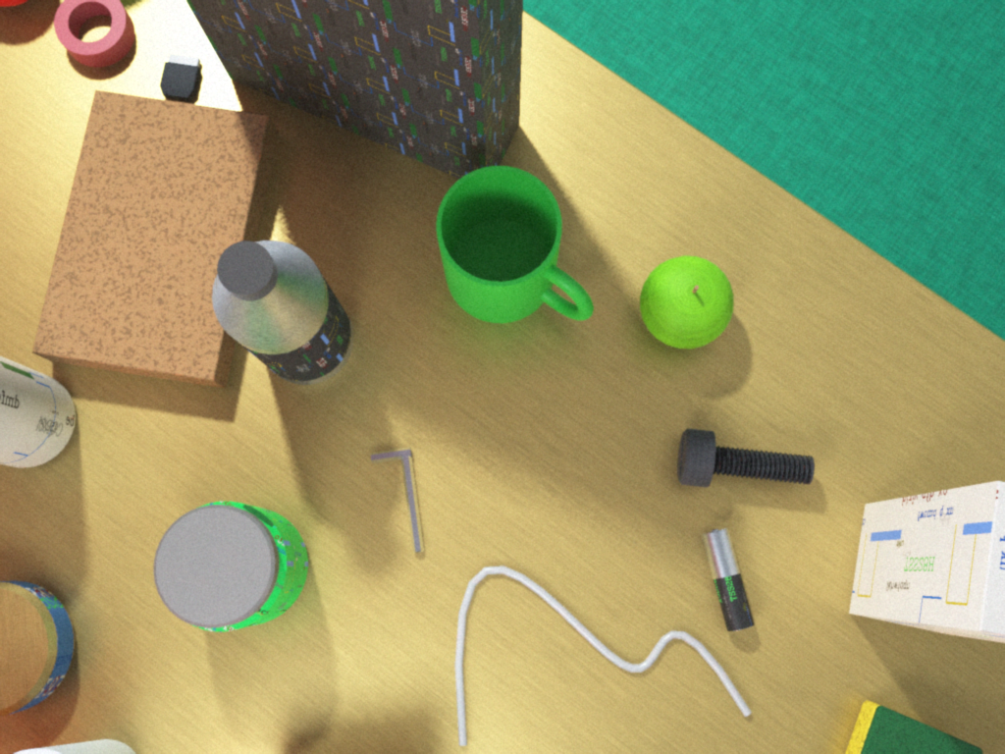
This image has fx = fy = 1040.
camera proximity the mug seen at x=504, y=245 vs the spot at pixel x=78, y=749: spot at pixel x=78, y=749
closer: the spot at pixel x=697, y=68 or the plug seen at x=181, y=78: plug seen at x=181, y=78
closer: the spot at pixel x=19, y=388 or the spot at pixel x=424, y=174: spot at pixel x=19, y=388
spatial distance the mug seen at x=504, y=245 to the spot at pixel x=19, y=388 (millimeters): 330
